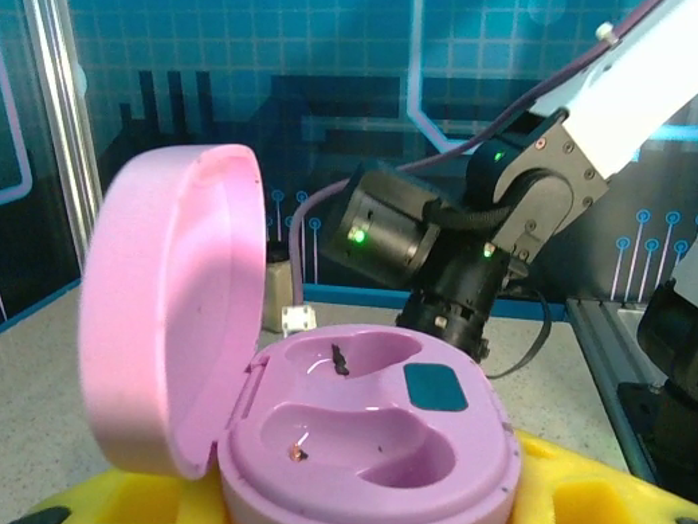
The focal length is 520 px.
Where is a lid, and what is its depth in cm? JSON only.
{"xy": [149, 382], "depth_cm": 5.7}
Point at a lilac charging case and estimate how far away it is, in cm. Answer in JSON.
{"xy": [406, 516], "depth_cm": 5.9}
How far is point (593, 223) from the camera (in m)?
0.691
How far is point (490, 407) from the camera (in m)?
0.078
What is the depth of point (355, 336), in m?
0.102
